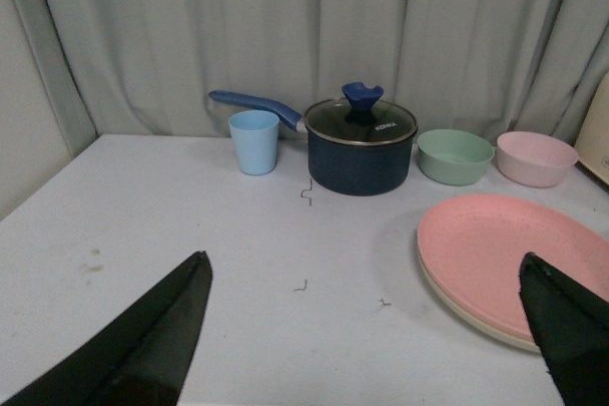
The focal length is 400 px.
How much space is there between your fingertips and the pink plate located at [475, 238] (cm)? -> About 43.8 cm.
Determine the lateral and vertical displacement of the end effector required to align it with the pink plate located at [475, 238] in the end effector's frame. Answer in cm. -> Right 18.4 cm, down 25.0 cm.
